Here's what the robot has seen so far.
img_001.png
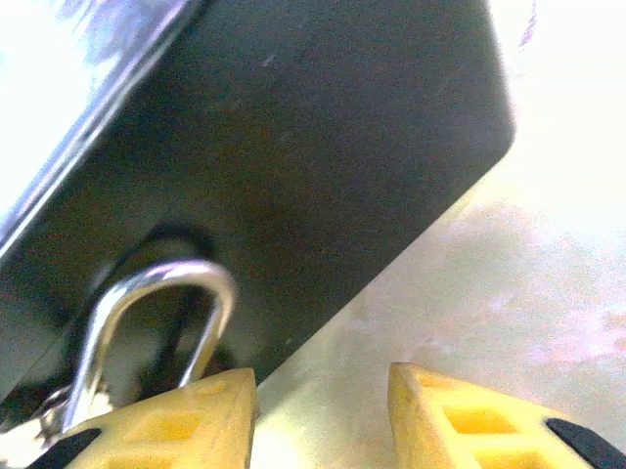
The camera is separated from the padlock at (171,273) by 7 cm.
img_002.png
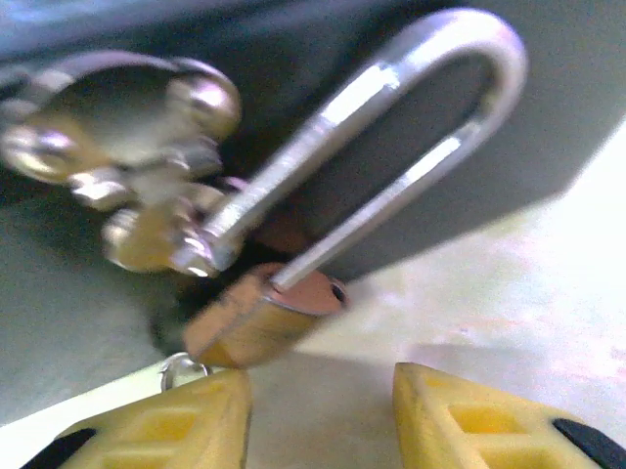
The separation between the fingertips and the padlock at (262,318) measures 3 cm.
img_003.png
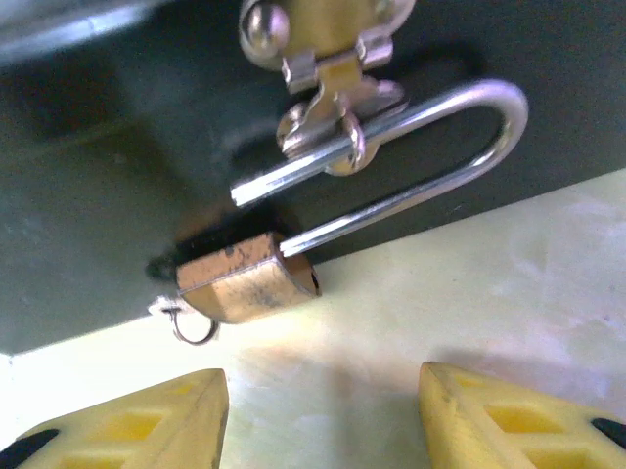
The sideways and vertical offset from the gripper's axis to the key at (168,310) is 5 cm left and 0 cm up.
